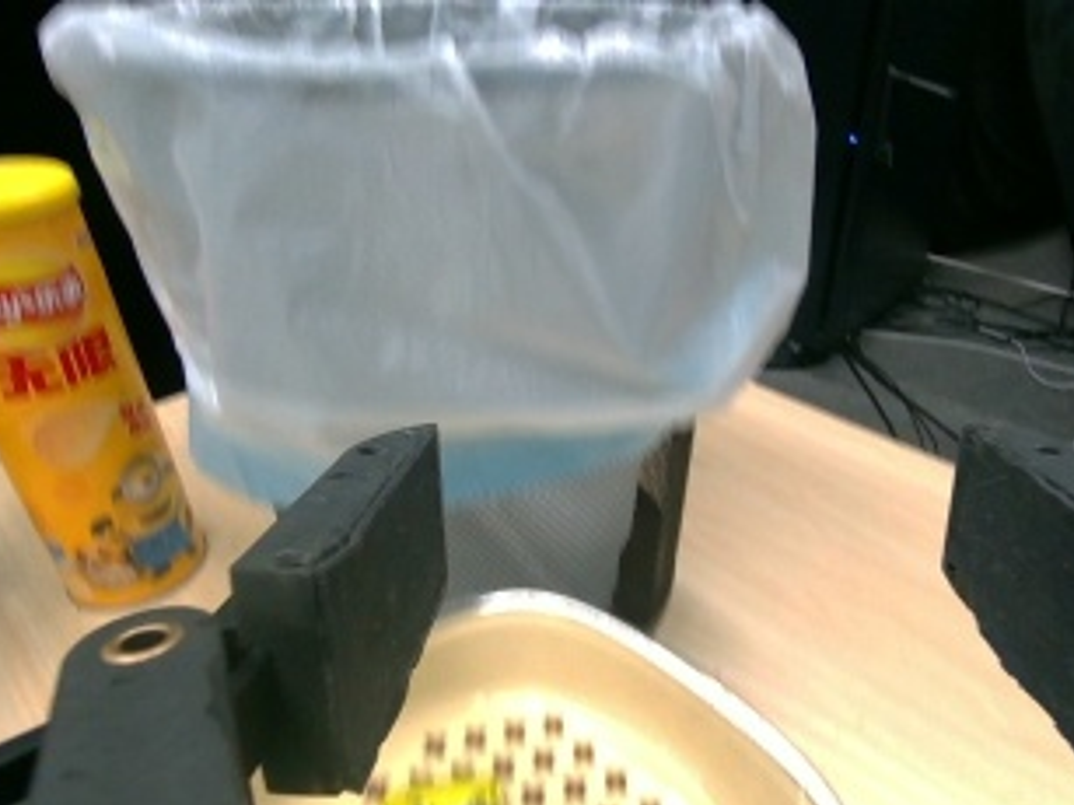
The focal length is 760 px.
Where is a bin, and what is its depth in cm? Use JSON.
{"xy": [428, 225], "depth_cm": 19.3}
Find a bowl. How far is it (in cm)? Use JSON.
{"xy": [746, 719], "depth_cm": 19.4}
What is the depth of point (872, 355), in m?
2.011
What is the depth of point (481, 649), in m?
0.223
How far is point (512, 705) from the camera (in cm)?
22.5
